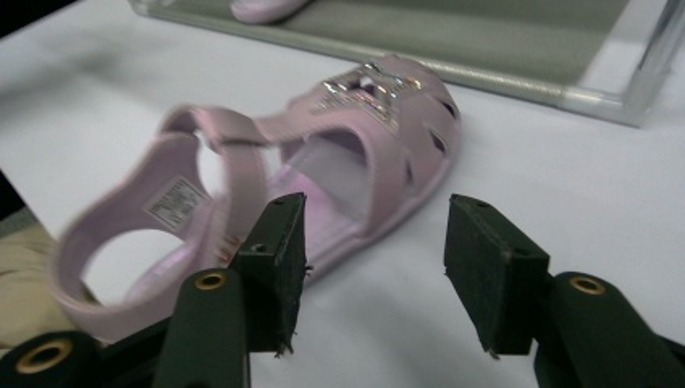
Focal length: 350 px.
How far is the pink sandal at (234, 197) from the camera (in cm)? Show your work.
Physical size: about 16.0 cm
Endpoints: (55, 253), (458, 128)
Size in the image = sqrt((458 - 55)^2 + (253 - 128)^2) = 422 px
Depth = focal length * physical size / size in the image = 350 * 16.0 / 422 = 13.3 cm
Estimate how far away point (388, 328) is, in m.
0.13
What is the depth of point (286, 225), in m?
0.08
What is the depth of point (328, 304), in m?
0.14
